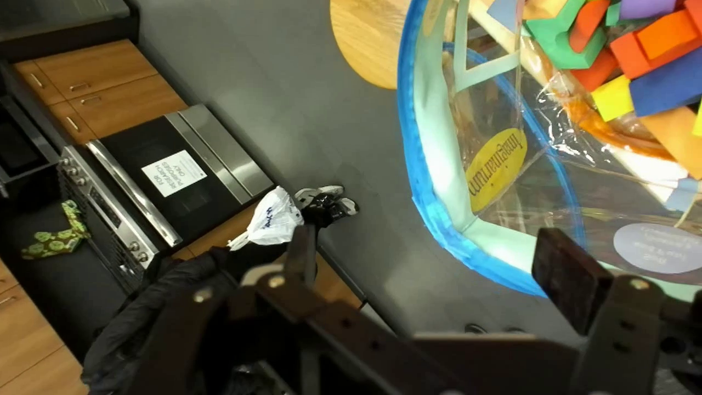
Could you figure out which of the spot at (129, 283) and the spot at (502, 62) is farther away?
The spot at (129, 283)
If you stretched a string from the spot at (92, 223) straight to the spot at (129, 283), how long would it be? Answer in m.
Approximately 0.42 m
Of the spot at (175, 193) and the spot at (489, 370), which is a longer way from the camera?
The spot at (175, 193)
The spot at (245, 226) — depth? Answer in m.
Approximately 2.46 m
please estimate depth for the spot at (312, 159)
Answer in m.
Approximately 2.39 m
